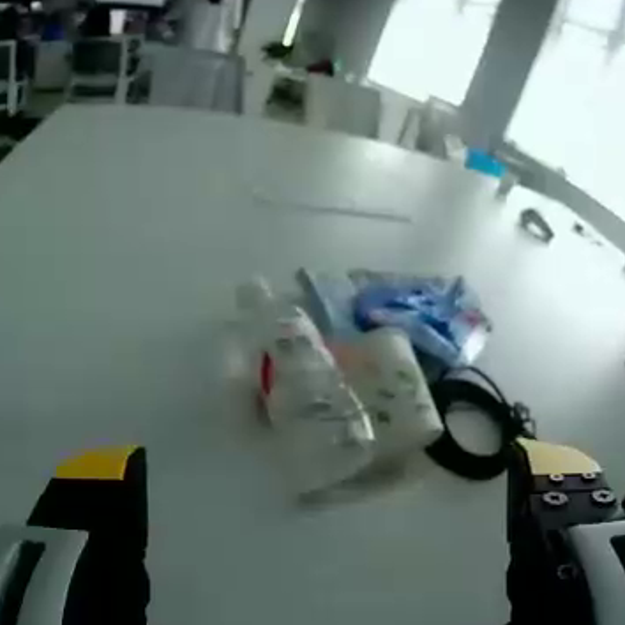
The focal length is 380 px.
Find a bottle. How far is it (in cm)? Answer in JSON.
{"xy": [320, 419], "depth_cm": 23.3}
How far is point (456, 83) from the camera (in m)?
2.950
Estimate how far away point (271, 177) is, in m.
0.640
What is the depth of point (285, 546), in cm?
18.7
